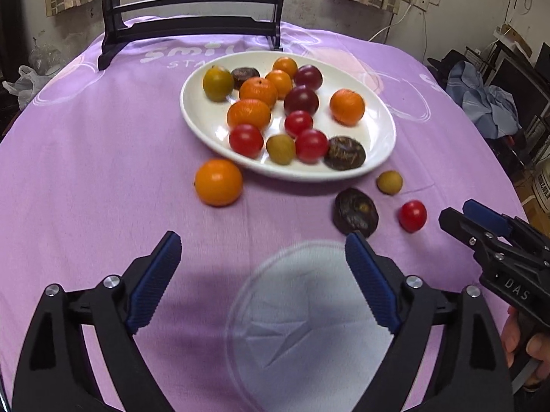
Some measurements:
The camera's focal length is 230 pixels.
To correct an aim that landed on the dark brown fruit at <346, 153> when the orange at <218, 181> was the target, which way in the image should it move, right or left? left
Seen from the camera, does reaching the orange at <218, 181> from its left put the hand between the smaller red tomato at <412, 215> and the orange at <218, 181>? no
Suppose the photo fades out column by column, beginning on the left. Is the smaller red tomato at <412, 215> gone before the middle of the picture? no
